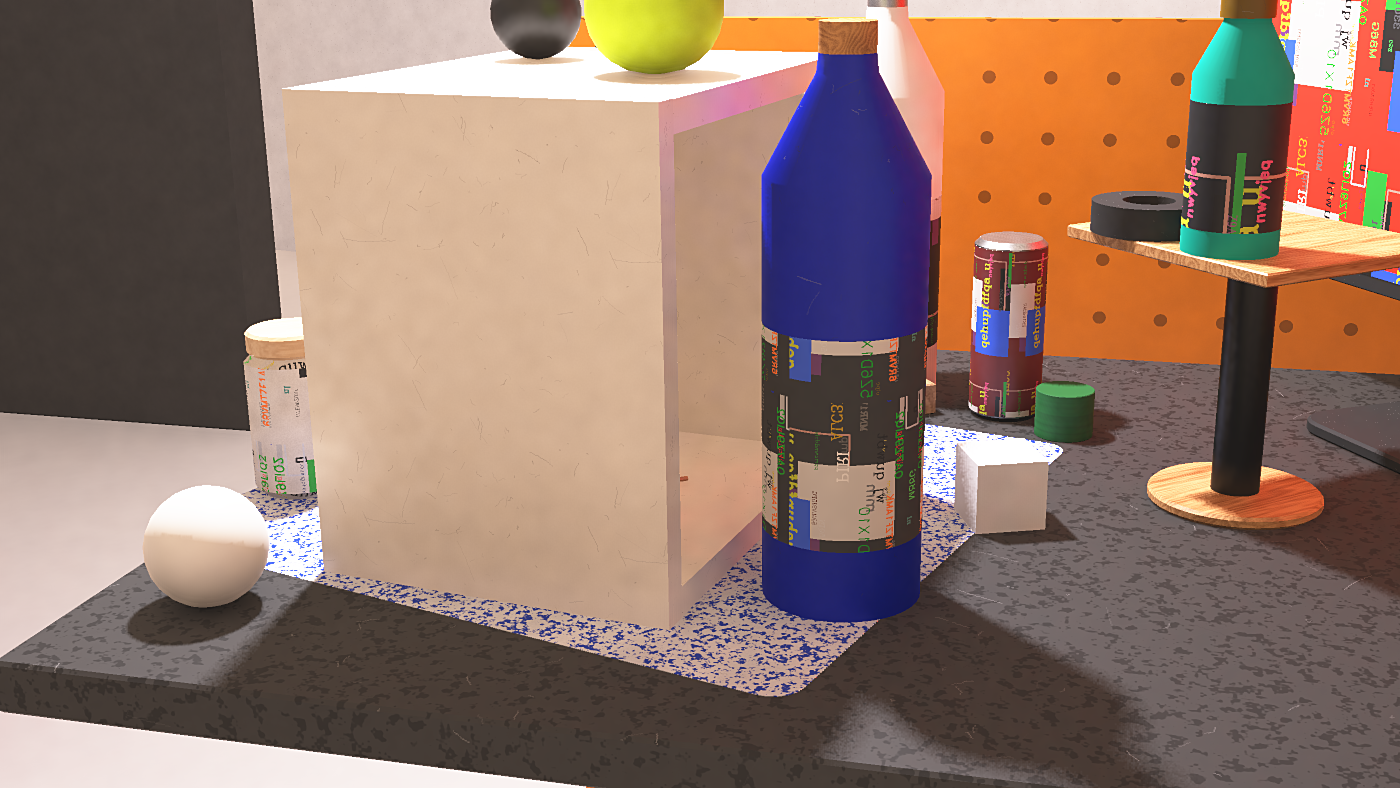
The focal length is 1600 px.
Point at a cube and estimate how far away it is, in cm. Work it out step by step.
Position in the image: (1001, 486)
Endpoints: (955, 486), (1046, 486)
Size in the image = 1046 - 955 = 91 px
True size ≈ 5.6 cm
Depth = focal length · true size / size in the image = 1600 · 5.6 / 91 = 98.5 cm
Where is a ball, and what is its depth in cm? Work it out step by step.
Position in the image: (206, 546)
Endpoints: (143, 546), (268, 546)
Size in the image = 268 - 143 = 125 px
True size ≈ 6.5 cm
Depth = focal length · true size / size in the image = 1600 · 6.5 / 125 = 83.2 cm
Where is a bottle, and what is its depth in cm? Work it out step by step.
Position in the image: (1238, 138)
Endpoints: (1188, 124), (1289, 133)
Size in the image = √((1289 - 1188)² + (133 - 124)²) = 101 px
True size ≈ 5.4 cm
Depth = focal length · true size / size in the image = 1600 · 5.4 / 101 = 85.5 cm
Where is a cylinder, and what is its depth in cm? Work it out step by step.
Position in the image: (1064, 411)
Endpoints: (1062, 442), (1066, 381)
Size in the image = √((1066 - 1062)² + (442 - 381)²) = 61 px
True size ≈ 4.4 cm
Depth = focal length · true size / size in the image = 1600 · 4.4 / 61 = 115.4 cm
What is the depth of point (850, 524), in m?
0.839
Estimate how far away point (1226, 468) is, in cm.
100.5
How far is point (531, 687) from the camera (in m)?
0.789
